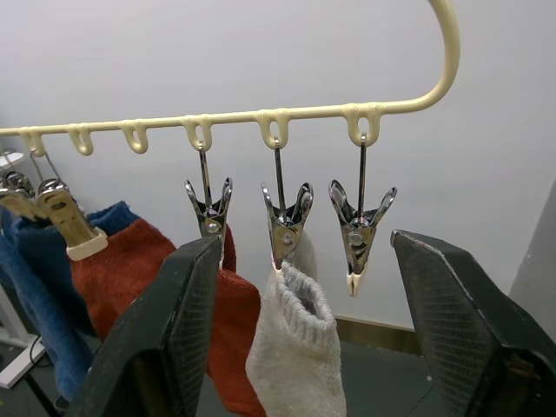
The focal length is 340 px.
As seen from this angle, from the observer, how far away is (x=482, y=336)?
6.4 cm

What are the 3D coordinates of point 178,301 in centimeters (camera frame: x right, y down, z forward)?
(-2.0, 1.9, 6.8)

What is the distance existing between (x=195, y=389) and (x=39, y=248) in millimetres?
236

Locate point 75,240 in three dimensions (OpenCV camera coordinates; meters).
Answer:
(-0.138, 0.023, 0.227)

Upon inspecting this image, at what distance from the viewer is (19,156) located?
0.917 meters

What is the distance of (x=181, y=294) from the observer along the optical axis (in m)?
0.070

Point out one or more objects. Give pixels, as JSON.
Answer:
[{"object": "end clip", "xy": [357, 231]}]

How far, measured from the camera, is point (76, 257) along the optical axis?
0.231 m

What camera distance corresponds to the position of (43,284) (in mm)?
264

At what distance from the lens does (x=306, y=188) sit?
19.6 centimetres

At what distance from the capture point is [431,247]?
0.083m

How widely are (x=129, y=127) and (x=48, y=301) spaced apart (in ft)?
0.550

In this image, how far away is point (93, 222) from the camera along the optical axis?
239 mm

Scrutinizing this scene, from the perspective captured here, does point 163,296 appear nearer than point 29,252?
Yes

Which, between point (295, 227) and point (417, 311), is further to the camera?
point (295, 227)

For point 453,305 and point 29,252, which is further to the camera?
point 29,252

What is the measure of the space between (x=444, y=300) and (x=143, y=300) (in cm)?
6.5

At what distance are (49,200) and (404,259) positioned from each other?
213 millimetres
